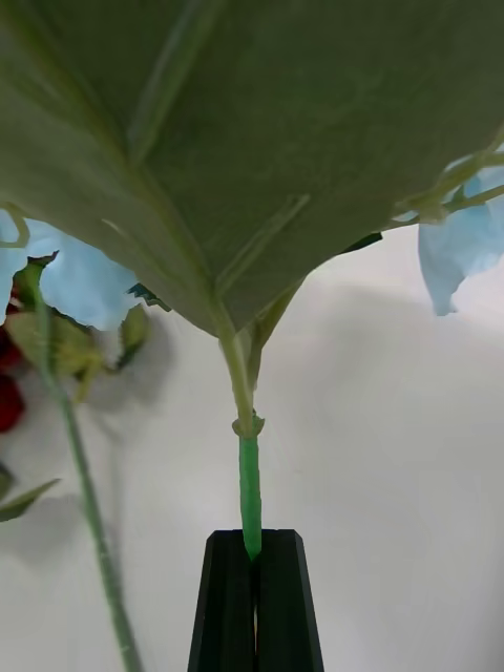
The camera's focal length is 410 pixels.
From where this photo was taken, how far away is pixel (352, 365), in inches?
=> 7.6
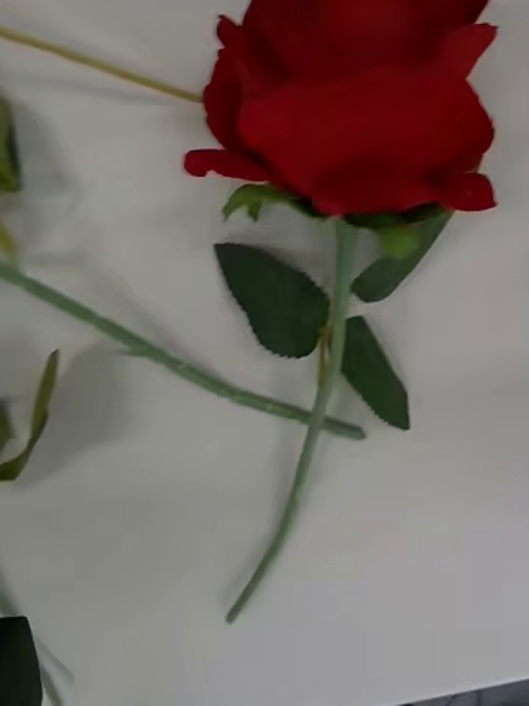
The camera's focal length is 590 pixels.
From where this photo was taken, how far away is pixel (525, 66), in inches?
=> 7.4
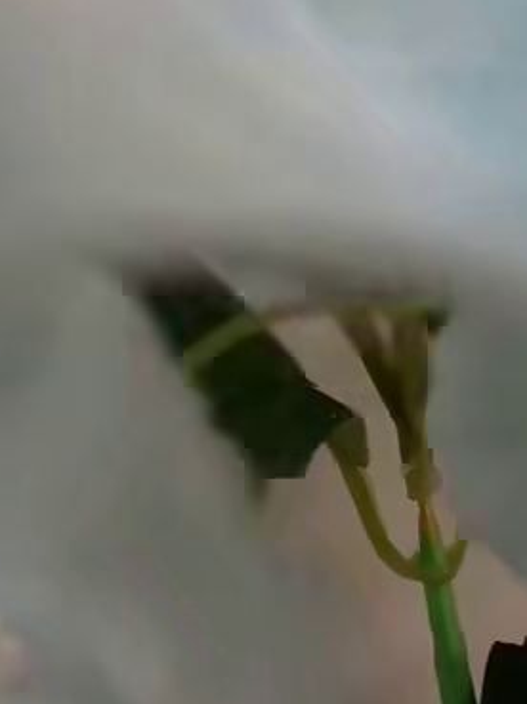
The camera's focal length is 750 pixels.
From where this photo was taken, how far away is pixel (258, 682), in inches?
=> 4.8
